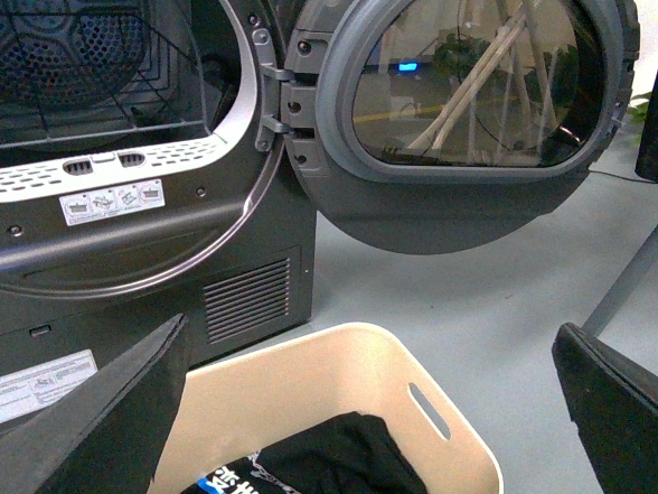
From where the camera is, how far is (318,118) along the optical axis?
53.4 cm

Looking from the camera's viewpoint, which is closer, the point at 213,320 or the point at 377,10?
the point at 377,10

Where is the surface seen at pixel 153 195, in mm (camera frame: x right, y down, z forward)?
(-224, -66, 571)

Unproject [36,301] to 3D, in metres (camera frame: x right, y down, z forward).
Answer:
(-0.361, 0.068, 0.546)

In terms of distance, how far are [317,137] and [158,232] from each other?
0.242 m

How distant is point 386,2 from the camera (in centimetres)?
47.5

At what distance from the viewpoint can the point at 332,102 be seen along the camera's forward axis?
0.521 m

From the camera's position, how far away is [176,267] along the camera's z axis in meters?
0.619

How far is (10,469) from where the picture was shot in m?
0.057

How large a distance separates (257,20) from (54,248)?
0.362m

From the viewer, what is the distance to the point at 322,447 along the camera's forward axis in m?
0.505

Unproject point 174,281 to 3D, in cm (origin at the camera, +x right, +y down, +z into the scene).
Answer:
(-21.5, 4.8, 61.8)

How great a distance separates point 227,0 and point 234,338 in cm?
49.0

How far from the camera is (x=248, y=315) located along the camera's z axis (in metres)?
0.734

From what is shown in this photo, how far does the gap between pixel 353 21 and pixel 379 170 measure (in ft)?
0.571

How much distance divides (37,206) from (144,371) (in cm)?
52.7

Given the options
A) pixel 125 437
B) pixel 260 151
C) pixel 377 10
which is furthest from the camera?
pixel 260 151

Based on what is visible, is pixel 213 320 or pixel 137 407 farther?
pixel 213 320

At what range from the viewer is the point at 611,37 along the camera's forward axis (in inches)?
21.81

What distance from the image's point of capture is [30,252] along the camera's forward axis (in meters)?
0.515

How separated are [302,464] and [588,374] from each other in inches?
18.51

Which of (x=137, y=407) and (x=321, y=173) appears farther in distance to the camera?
(x=321, y=173)

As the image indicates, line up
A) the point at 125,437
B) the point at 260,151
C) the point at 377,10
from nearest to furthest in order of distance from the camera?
the point at 125,437, the point at 377,10, the point at 260,151
